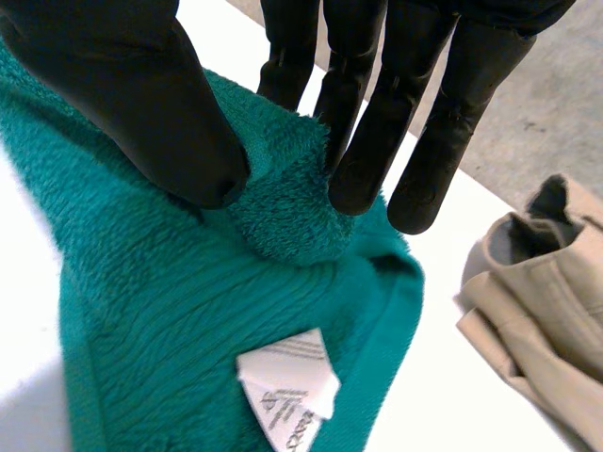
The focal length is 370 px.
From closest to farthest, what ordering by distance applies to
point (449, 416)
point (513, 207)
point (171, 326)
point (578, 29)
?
point (171, 326), point (449, 416), point (578, 29), point (513, 207)

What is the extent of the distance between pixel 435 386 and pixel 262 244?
0.127 meters

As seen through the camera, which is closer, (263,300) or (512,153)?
(263,300)

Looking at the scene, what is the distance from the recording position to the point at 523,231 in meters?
0.322

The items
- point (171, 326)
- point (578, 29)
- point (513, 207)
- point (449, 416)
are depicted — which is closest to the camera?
point (171, 326)

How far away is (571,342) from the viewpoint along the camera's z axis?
19.9cm

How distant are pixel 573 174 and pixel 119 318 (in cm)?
61.9

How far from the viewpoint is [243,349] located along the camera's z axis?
0.120m

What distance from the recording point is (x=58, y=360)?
114 mm

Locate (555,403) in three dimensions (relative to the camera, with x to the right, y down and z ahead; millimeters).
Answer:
(143, 101, 205)

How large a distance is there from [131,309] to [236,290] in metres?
0.032

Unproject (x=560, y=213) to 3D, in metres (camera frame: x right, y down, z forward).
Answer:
(0.207, -0.008, 0.290)

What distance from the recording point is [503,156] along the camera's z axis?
0.559 metres

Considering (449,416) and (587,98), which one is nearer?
(449,416)

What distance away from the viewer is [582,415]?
0.196 meters

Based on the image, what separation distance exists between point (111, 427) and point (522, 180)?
61.2 centimetres

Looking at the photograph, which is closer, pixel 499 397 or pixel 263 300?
pixel 263 300

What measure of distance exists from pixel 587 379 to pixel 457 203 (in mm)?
260

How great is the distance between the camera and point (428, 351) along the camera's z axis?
20.4 cm

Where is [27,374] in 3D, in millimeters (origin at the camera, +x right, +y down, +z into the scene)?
(-79, 44, 108)

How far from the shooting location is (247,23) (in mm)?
625

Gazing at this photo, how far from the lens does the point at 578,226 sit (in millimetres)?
209

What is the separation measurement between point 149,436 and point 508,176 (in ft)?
1.975
